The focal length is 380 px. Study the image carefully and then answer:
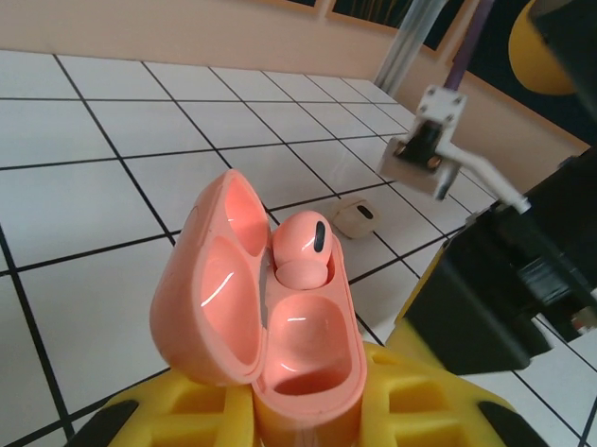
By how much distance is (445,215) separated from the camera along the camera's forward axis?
482 mm

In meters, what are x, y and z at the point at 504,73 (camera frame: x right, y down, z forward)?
(0.378, -0.276, 0.683)

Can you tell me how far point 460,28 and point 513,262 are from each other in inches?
28.12

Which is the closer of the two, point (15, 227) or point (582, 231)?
point (582, 231)

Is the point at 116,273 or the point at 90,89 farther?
the point at 90,89

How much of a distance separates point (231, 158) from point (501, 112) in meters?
0.558

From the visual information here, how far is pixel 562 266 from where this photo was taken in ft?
0.497

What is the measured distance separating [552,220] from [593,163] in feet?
0.106

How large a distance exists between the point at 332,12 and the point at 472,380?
0.595 m

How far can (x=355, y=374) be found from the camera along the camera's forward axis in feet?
0.219

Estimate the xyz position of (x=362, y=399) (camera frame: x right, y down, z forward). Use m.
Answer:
(0.011, 0.030, 0.064)

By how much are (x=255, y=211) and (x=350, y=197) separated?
29.9 cm

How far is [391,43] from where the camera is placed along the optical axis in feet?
2.576

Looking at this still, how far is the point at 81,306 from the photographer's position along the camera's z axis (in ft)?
0.735

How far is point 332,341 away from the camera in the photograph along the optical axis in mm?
75

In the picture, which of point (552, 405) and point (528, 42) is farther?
point (528, 42)

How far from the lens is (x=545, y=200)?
0.180 m

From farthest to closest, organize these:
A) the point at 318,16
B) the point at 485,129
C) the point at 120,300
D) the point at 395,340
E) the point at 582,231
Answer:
the point at 485,129, the point at 318,16, the point at 120,300, the point at 395,340, the point at 582,231

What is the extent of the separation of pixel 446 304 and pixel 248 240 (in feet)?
0.414

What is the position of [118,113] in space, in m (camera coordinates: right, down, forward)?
(-0.186, -0.113, 0.384)

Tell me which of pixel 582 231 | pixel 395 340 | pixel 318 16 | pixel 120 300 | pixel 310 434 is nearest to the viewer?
pixel 310 434

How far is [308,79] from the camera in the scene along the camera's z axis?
671mm

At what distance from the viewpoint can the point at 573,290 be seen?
5.96 inches
